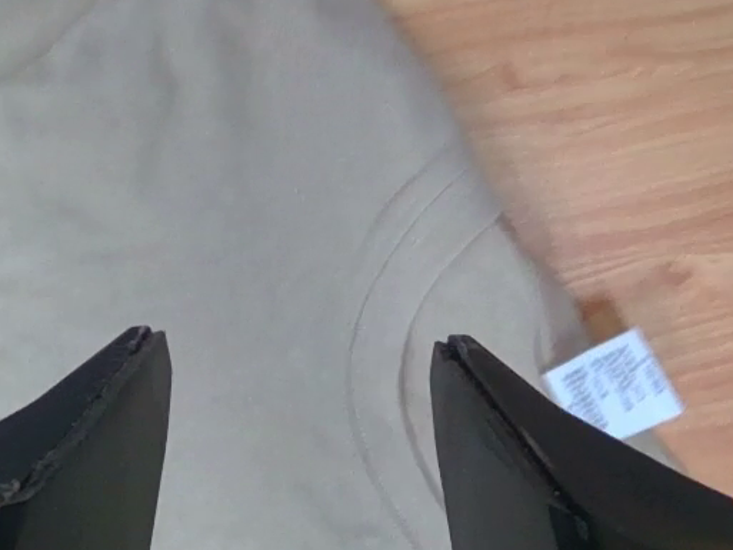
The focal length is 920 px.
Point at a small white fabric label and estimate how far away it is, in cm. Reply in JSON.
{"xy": [612, 385], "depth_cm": 30.2}
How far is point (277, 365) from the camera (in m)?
0.316
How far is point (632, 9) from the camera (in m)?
0.280
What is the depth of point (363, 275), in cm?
30.7
